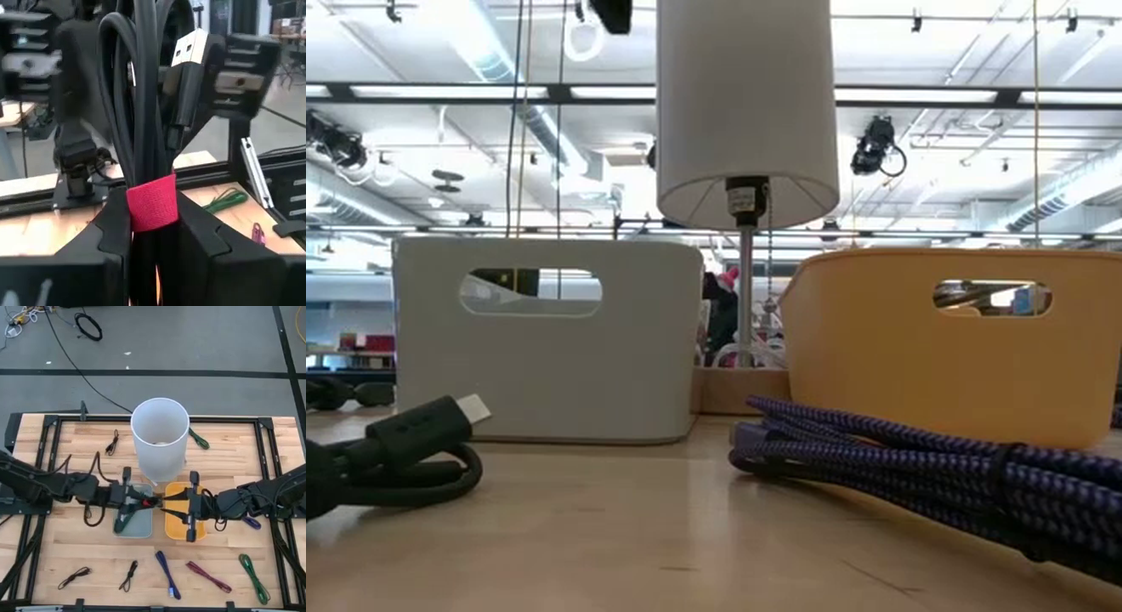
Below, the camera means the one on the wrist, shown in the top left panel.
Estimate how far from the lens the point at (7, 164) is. 1988 millimetres
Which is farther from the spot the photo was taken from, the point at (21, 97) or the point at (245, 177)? The point at (245, 177)
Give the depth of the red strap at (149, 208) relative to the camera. 84 millimetres
